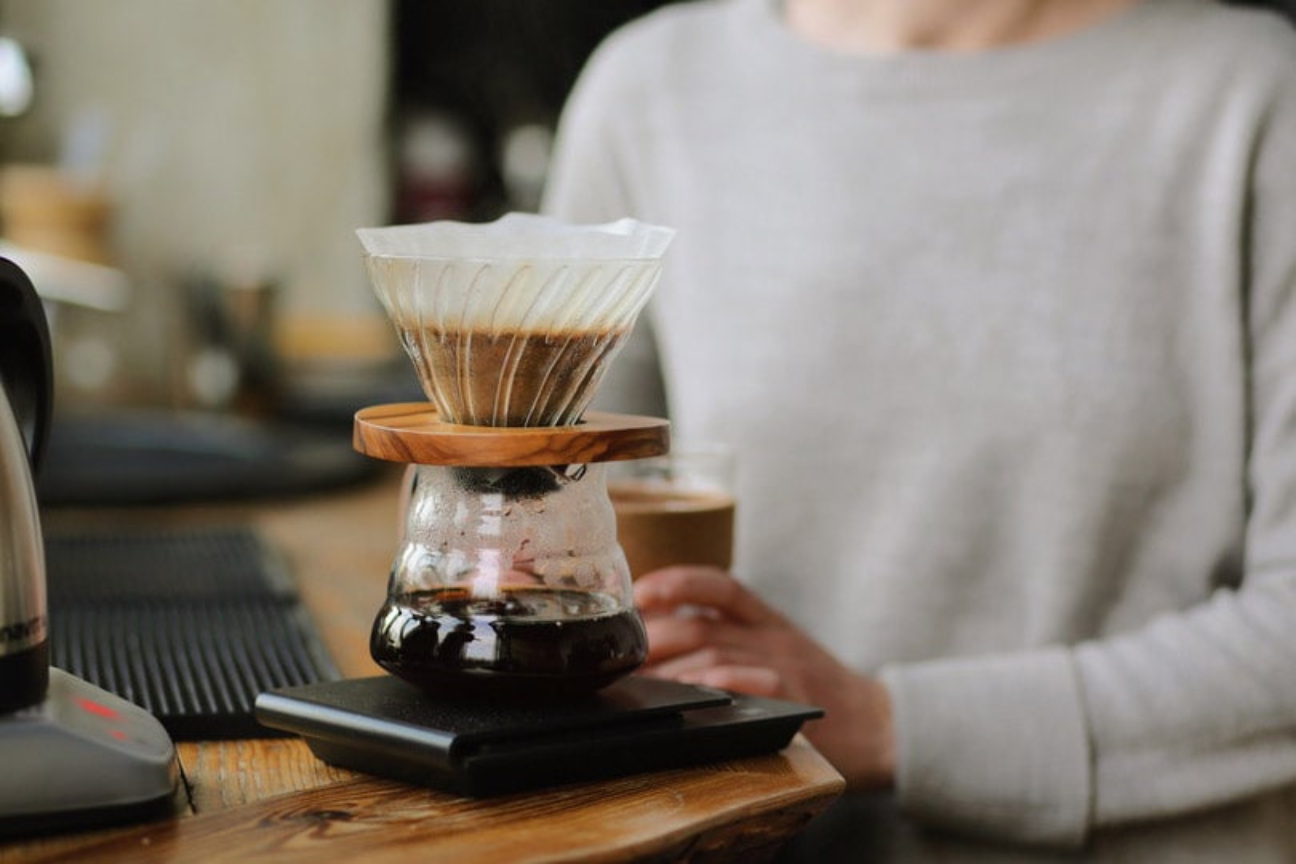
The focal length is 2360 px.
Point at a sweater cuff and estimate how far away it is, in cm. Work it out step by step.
Location: (994, 746)
Edges: (880, 676), (1090, 805)
Size in pixels = √((1090 - 880)² + (805 - 676)²) = 246 px
Actual size ≈ 11.9 cm
Depth = focal length · actual size / size in pixels = 2360 · 11.9 / 246 = 114.2 cm
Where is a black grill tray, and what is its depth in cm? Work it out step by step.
Location: (183, 623)
Edges: (48, 581), (336, 674)
Size in pixels = √((336 - 48)² + (674 - 581)²) = 303 px
Actual size ≈ 14.1 cm
Depth = focal length · actual size / size in pixels = 2360 · 14.1 / 303 = 109.8 cm
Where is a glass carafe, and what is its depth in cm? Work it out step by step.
Location: (509, 584)
Edges: (391, 581), (628, 584)
Size in pixels = √((628 - 391)² + (584 - 581)²) = 237 px
Actual size ≈ 8.5 cm
Depth = focal length · actual size / size in pixels = 2360 · 8.5 / 237 = 84.6 cm
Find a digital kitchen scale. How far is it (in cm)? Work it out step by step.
Location: (525, 733)
Edges: (256, 714), (818, 714)
Size in pixels = 818 - 256 = 562 px
Actual size ≈ 20.2 cm
Depth = focal length · actual size / size in pixels = 2360 · 20.2 / 562 = 84.8 cm
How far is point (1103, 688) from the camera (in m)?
1.15
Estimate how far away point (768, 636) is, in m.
1.08
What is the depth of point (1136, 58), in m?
1.27
